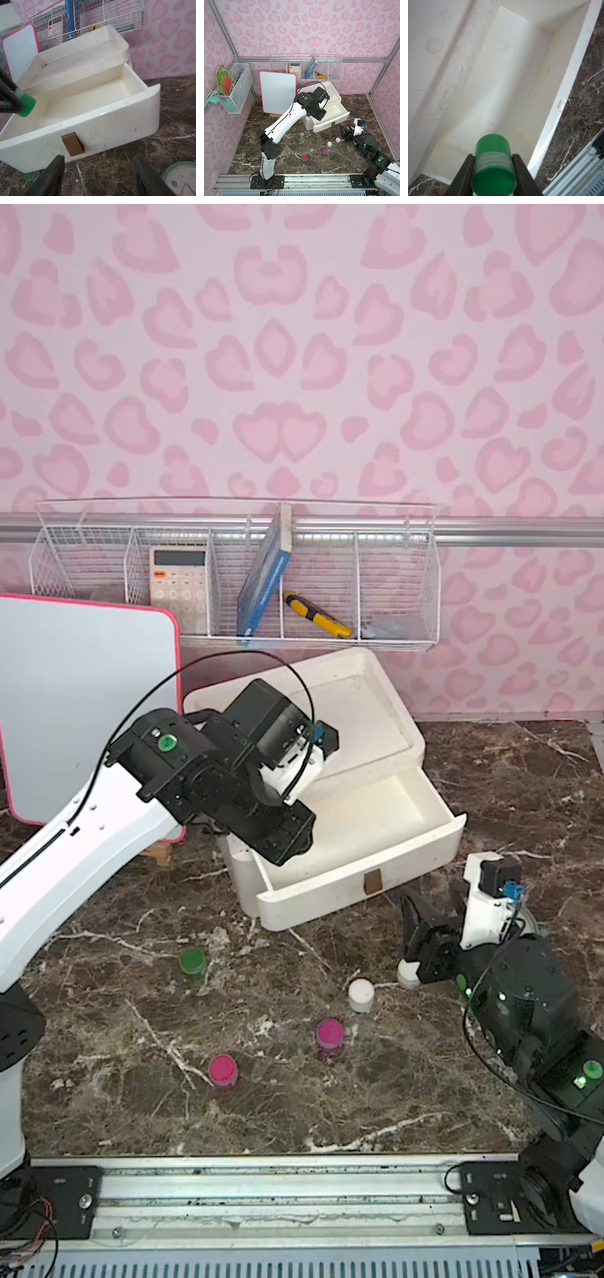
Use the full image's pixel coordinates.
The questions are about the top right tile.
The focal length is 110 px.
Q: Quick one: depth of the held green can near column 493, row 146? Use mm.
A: 84 millimetres
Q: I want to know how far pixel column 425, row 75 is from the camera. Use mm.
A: 91 millimetres
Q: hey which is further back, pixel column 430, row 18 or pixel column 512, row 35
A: pixel column 512, row 35
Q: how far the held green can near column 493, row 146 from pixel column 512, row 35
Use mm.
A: 178 millimetres
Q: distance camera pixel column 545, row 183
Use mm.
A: 365 millimetres
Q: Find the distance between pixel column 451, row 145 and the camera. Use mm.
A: 172 millimetres
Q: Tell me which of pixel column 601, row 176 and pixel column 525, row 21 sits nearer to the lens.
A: pixel column 525, row 21
